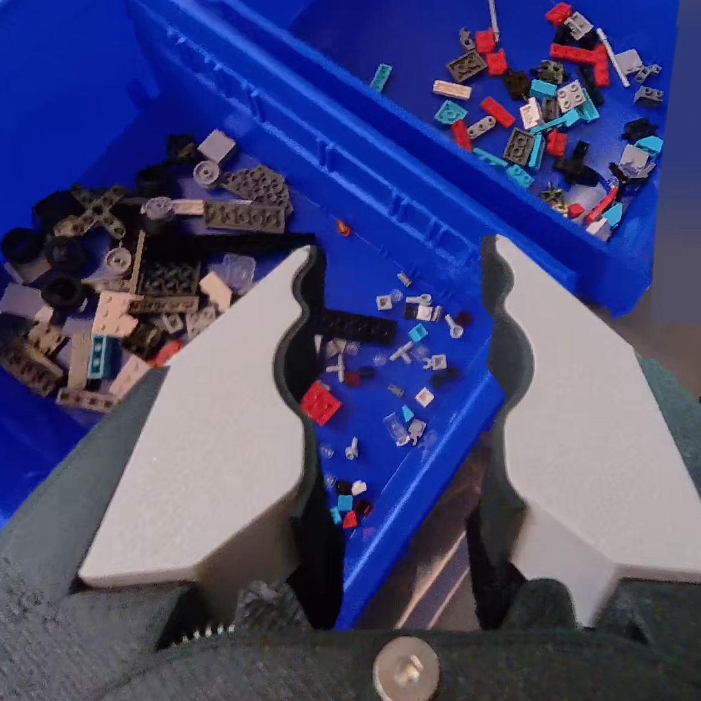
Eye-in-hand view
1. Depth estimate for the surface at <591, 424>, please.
roughly 0.079 m
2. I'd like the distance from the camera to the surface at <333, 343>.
roughly 0.318 m
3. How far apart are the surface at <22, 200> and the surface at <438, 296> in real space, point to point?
roughly 0.243 m
